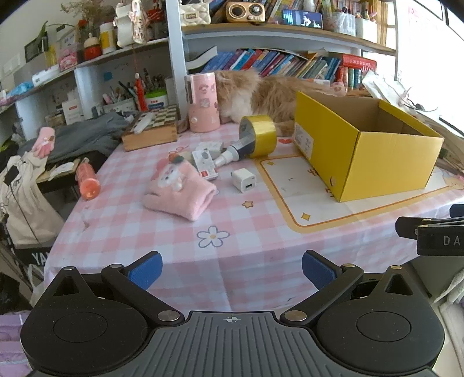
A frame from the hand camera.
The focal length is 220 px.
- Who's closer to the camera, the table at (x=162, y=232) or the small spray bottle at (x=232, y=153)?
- The table is nearer the lens.
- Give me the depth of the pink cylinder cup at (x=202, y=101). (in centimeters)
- The camera is 51.2 centimeters from the pink cylinder cup at (x=202, y=101).
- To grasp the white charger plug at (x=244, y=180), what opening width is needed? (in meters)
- roughly 0.036 meters
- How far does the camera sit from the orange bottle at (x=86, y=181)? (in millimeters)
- Depth: 328 millimeters.
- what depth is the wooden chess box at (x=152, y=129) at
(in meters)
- Estimated at 0.499 meters.
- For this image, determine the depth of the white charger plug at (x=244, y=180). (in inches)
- 12.7 inches from the camera.
